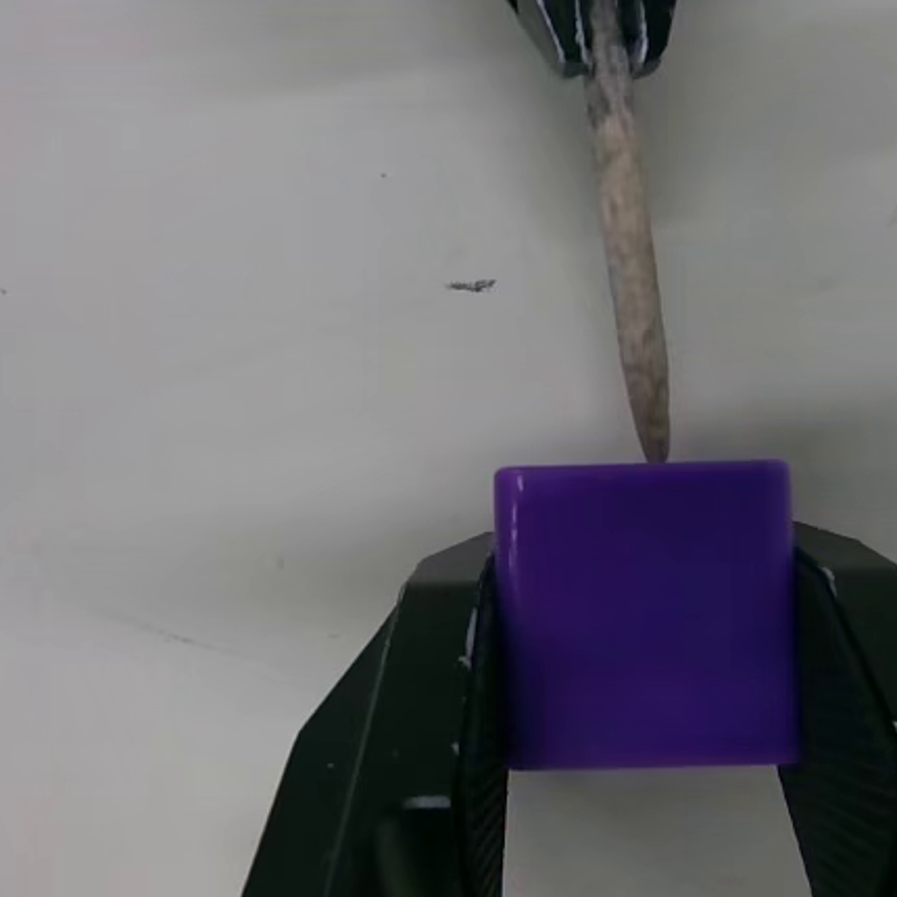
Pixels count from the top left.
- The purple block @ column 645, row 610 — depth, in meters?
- Around 0.077 m.
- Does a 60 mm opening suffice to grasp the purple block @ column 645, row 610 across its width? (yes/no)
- yes
